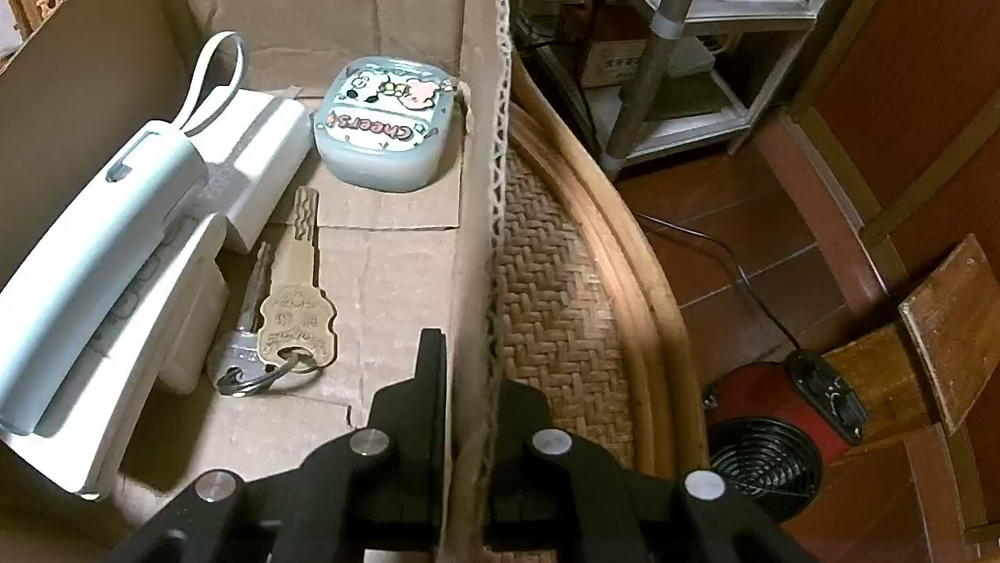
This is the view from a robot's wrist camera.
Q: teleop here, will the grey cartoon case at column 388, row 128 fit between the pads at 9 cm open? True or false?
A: true
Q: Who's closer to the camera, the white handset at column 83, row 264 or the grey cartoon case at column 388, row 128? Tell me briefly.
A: The nearer one is the white handset.
